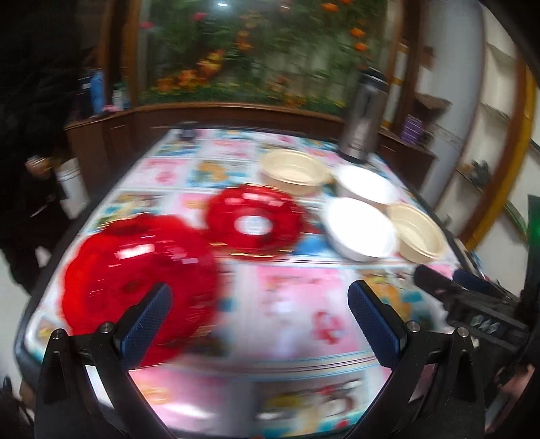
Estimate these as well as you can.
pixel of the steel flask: (363,118)
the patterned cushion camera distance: not in this picture
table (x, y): (290,304)
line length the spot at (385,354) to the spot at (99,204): 468 millimetres
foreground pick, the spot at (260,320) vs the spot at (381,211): the spot at (260,320)
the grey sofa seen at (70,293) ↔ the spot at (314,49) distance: not visible
